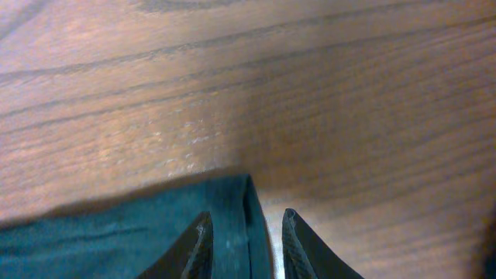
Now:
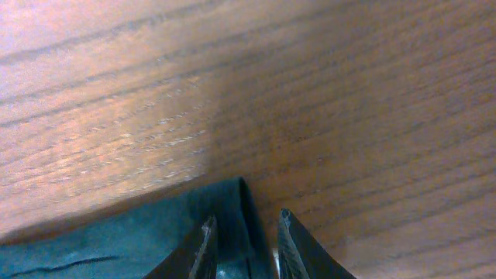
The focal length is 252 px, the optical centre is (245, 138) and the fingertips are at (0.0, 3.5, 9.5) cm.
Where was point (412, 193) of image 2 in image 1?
[372, 184]
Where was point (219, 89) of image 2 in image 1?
[232, 102]
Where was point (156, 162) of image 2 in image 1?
[179, 155]
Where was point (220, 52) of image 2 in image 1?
[234, 74]
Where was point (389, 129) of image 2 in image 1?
[355, 138]
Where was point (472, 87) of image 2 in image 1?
[414, 111]
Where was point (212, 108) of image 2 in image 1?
[226, 116]
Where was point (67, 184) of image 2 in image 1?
[105, 170]
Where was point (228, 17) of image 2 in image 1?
[241, 49]
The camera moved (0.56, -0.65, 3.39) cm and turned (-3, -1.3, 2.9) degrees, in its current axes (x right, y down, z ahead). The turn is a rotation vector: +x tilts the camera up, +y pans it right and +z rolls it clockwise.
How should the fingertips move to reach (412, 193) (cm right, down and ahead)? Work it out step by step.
Match in image 1: (372, 184)
Lens distortion: small
Without the rotation = (372, 184) rotated by (3, 1.3, -2.9) degrees = (380, 164)
Parallax in x = 380 - 412 = -32 px
Pixels from centre = 380 - 245 = 135 px
Depth = (focal length * move right - pixels from centre * move ahead) / parallax = (252 * 0.56 - 135 * 3.39) / (-32) = (141.12 - 457.65) / (-32) = -316.53 / (-32) = 9.9 cm
Right of the camera = (x - centre x) * depth / focal length = (412 - 245) * 9.9 / 252 = 6.6 cm
Down from the camera = (y - centre y) * depth / focal length = (193 - 138) * 9.9 / 252 = 2.2 cm
From the fingertips = (right, down, depth) - fingertips = (6.6, 2.2, 9.9) - (0.0, 3.5, 9.5) = (6.6, -1.3, 0.4) cm
If I closed now, would that point be between the fingertips? no
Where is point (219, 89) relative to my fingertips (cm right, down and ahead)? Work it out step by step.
Match in image 1: (232, 102)
Lens distortion: small
Without the rotation = (232, 102) rotated by (3, 1.3, -2.9) degrees = (235, 89)
Parallax in x = 235 - 219 = 16 px
Pixels from centre = 235 - 245 = -10 px
Depth = (focal length * move right - pixels from centre * move ahead) / parallax = (252 * 0.56 - (-10) * 3.39) / 16 = (141.12 - (-33.9)) / 16 = 175.02 / 16 = 10.9 cm
Right of the camera = (x - centre x) * depth / focal length = (219 - 245) * 10.9 / 252 = -1.1 cm
Down from the camera = (y - centre y) * depth / focal length = (89 - 138) * 10.9 / 252 = -2.1 cm
From the fingertips = (right, down, depth) - fingertips = (-1.1, -2.1, 10.9) - (0.0, 3.5, 9.5) = (-1.1, -5.6, 1.4) cm
If I closed now, would that point be between the fingertips? no
